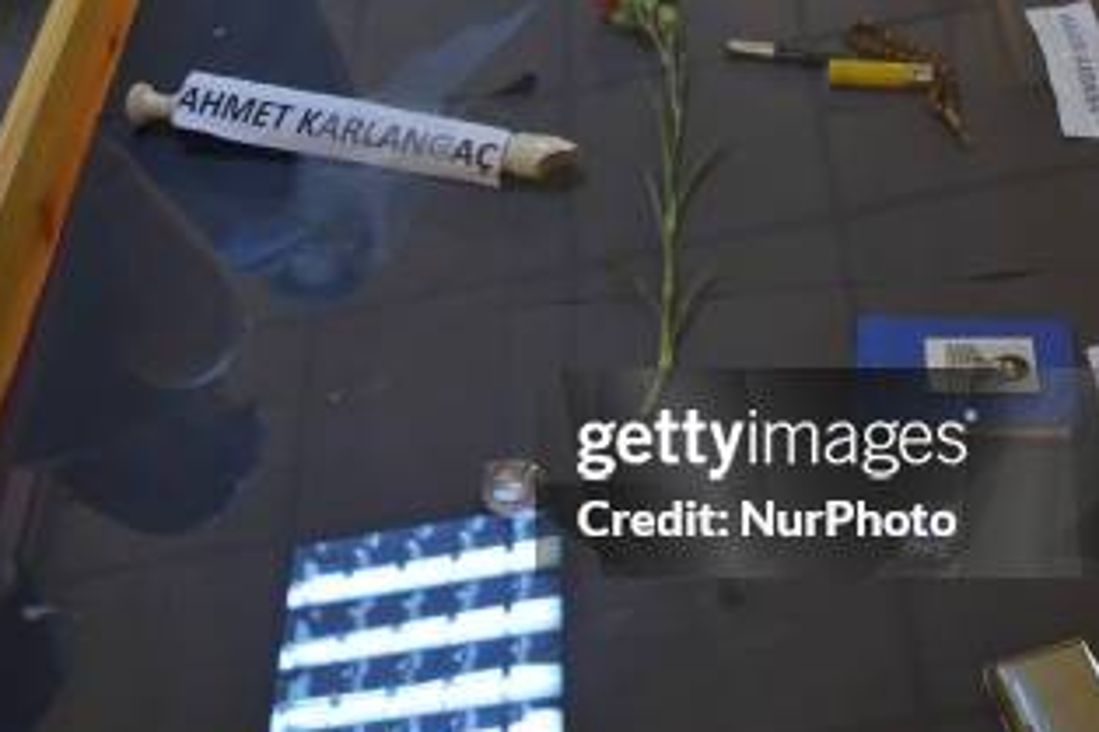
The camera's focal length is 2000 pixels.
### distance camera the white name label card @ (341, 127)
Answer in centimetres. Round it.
About 118 cm.

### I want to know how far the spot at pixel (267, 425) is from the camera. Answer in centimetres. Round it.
107 cm, roughly.

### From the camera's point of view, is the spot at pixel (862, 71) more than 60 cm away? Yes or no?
Yes.

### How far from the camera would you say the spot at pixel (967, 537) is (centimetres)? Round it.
Close to 100 cm.

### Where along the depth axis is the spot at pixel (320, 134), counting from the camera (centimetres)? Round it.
The spot at pixel (320, 134) sits about 118 cm away.

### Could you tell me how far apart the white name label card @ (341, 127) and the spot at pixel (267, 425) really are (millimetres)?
Close to 195 mm.

